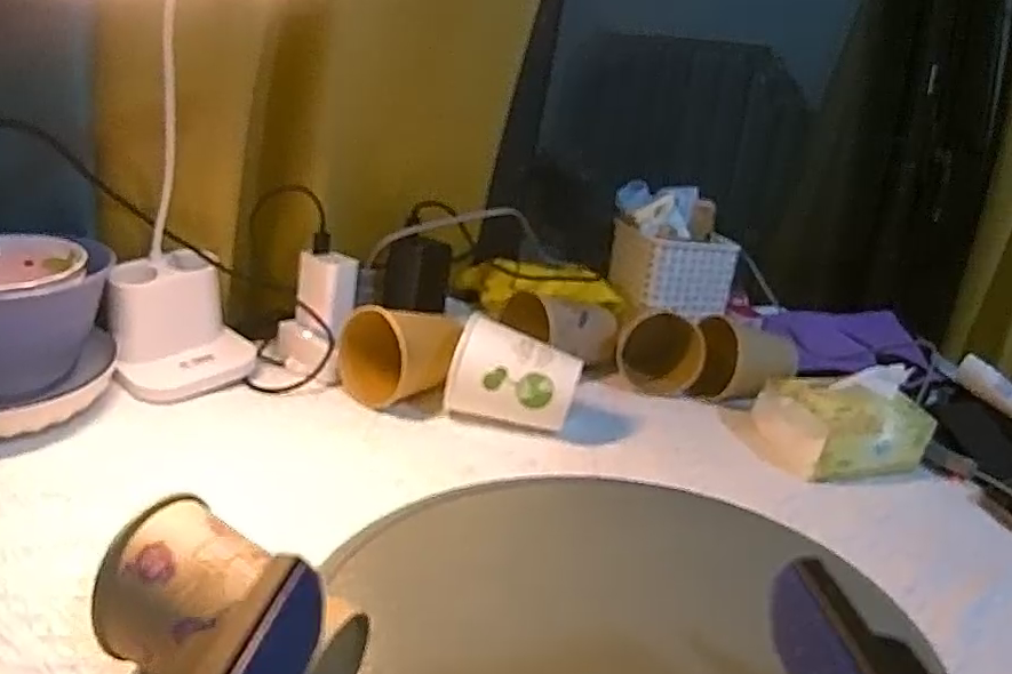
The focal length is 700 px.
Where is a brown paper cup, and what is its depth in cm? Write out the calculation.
Location: (746, 356)
Edge pixels: (741, 398), (750, 324)
Size in the image = √((750 - 741)² + (398 - 324)²) = 75 px
True size ≈ 6.1 cm
Distance from the camera = focal length × true size / size in the image = 700 × 6.1 / 75 = 56.9 cm
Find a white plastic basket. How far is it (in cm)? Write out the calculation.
Location: (688, 279)
Edge pixels: (610, 262), (733, 283)
Size in the image = √((733 - 610)² + (283 - 262)²) = 125 px
True size ≈ 12.1 cm
Distance from the camera = focal length × true size / size in the image = 700 × 12.1 / 125 = 67.8 cm
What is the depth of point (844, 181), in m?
1.19
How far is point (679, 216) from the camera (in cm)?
64.6
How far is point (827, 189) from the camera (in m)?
1.18
